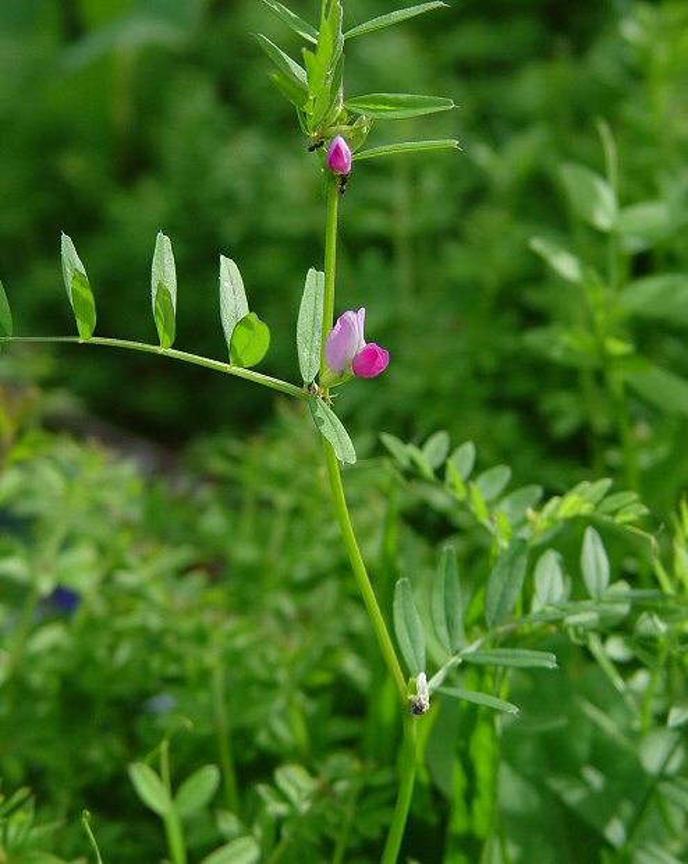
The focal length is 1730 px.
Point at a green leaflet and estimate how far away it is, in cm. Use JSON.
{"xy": [163, 290], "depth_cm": 32.2}
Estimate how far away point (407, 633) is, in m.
0.330
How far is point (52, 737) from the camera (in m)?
0.427
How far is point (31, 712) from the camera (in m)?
0.431
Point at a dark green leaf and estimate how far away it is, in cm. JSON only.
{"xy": [311, 325], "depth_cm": 32.2}
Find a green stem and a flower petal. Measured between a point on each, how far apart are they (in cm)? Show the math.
Green stem: pixel (362, 577), depth ≈ 31.7 cm
Flower petal: pixel (343, 343), depth ≈ 30.8 cm
Offset in the image plane ≈ 4.3 cm
Depth offset = 31.7 - 30.8 = 0.9 cm
Distance = √(offset in the image plane² + depth offset²) = √(4.3² + 0.9²) = 4.4 cm
